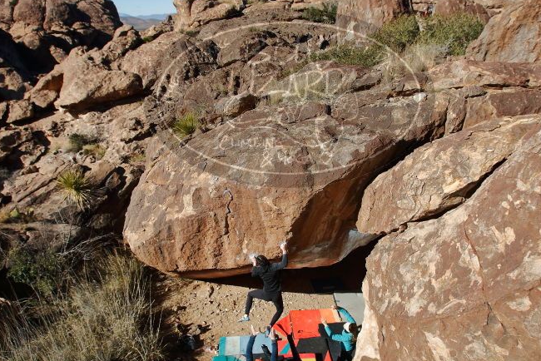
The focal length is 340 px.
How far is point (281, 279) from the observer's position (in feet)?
24.7

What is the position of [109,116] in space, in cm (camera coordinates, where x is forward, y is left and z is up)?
(1262, 568, 228)

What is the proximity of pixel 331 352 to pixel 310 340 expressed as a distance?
1.37ft

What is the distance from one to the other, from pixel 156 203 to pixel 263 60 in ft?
24.0

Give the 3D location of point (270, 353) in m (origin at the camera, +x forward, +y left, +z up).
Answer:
(5.27, 0.00, -2.66)

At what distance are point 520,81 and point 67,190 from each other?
880cm

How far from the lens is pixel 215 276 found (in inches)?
253

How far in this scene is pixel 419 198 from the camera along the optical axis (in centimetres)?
424

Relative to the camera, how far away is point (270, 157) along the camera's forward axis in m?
5.23

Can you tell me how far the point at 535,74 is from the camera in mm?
4823

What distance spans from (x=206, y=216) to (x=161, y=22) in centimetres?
1723

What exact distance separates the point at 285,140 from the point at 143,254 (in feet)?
9.85

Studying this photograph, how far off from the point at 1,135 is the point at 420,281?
12.5 m

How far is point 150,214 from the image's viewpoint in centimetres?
582

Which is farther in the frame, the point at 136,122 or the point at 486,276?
the point at 136,122

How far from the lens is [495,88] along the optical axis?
16.4 ft

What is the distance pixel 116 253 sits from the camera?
23.9 feet

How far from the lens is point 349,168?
4912 millimetres

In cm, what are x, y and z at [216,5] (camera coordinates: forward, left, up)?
(1765, 266, 879)

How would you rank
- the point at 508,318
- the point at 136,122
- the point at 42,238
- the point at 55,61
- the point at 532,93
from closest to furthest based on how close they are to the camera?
the point at 508,318 < the point at 532,93 < the point at 42,238 < the point at 136,122 < the point at 55,61

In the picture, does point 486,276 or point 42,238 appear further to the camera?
point 42,238

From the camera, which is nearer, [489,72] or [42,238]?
[489,72]

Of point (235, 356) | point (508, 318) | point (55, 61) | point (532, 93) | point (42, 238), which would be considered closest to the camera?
point (508, 318)
